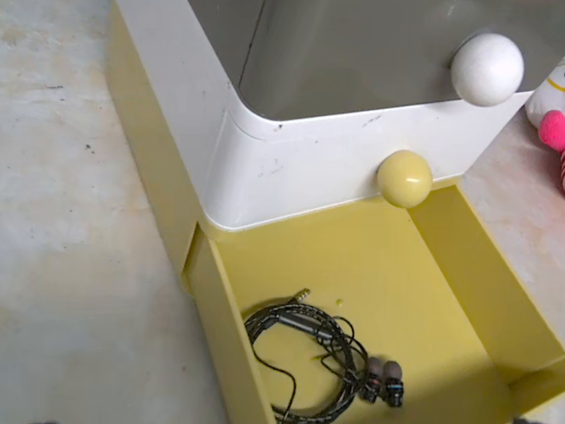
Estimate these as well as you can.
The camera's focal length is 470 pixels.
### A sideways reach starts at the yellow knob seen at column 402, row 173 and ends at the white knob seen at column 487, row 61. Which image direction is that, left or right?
Right.

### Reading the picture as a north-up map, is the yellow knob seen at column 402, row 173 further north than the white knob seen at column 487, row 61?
No.

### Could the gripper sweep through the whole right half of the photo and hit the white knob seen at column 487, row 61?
Yes.

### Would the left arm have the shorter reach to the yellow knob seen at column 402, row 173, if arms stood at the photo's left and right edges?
No.

